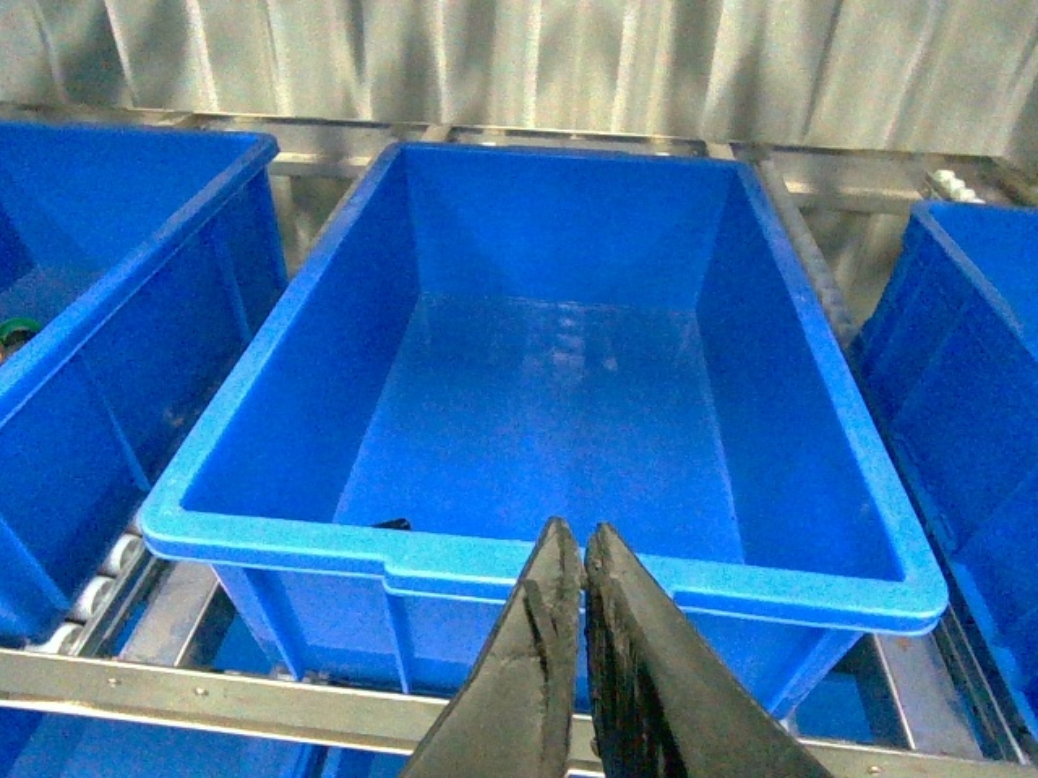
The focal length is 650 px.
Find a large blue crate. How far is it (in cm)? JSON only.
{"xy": [516, 339], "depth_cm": 69.8}
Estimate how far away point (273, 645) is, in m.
0.37
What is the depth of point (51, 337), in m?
0.38
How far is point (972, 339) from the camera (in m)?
0.47
